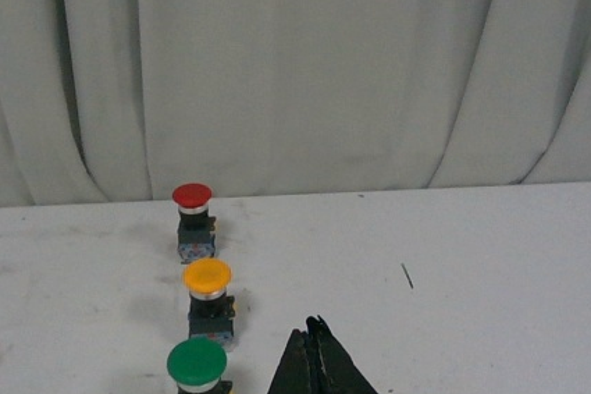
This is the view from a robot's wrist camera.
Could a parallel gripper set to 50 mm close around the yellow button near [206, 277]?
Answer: Yes.
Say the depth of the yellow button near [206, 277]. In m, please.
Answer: 0.421 m.
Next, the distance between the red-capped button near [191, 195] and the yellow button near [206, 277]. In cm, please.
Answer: 12.5 cm.
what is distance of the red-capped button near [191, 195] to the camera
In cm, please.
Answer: 52.5 cm.
